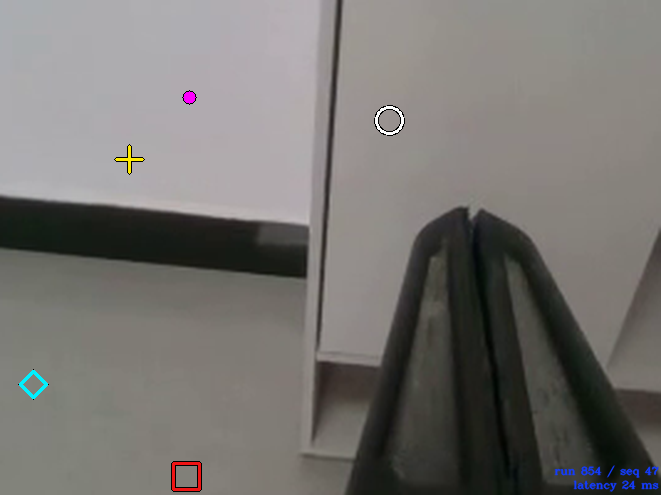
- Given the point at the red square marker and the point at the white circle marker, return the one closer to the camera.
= point at the white circle marker
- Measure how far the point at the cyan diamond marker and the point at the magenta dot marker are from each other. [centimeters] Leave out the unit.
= 31.6
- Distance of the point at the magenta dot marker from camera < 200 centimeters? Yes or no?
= Yes.
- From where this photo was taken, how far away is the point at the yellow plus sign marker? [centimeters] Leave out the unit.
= 86.8
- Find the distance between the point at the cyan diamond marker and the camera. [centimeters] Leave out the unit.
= 80.5
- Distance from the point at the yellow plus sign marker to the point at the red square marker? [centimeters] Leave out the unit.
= 33.5
